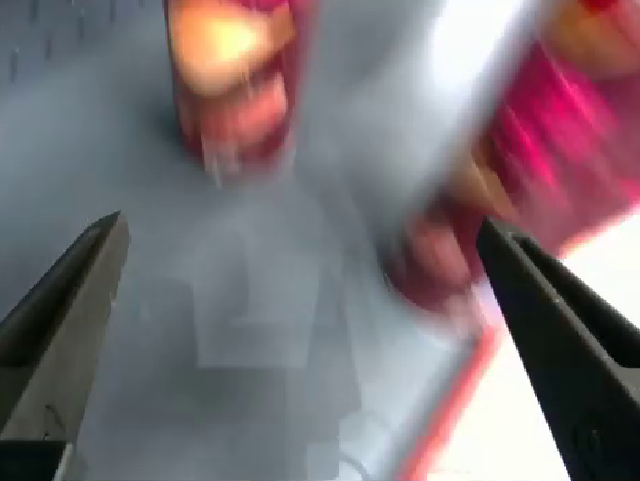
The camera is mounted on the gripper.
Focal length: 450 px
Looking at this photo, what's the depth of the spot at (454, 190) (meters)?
0.178m
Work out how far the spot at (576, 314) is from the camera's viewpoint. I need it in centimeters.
9.9cm
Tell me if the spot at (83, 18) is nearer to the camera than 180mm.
no
